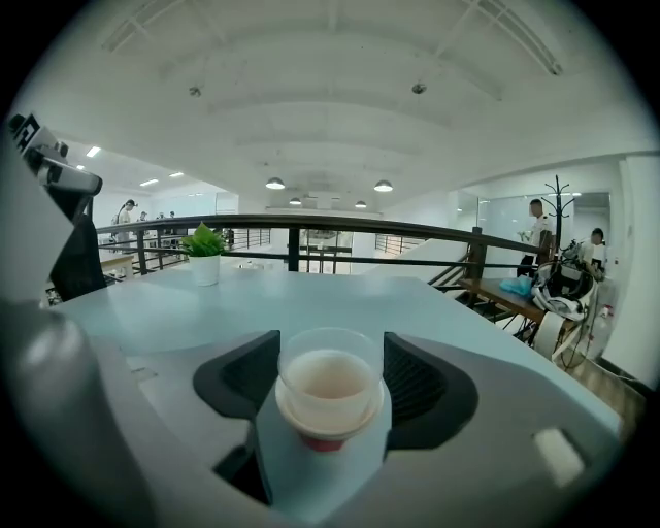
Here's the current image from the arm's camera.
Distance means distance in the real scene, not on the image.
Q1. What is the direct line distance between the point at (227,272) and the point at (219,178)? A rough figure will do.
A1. Just about 515 cm.

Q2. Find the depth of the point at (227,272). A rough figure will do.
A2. The camera is 60 cm from the point at (227,272).

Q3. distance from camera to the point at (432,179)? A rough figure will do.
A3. Its depth is about 349 cm.

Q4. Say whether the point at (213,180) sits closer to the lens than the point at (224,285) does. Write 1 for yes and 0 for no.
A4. 0

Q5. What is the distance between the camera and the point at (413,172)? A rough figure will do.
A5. Somewhere near 430 cm.

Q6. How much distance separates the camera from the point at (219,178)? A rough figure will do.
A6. About 392 cm from the camera.

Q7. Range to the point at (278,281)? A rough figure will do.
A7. 57 cm or so.

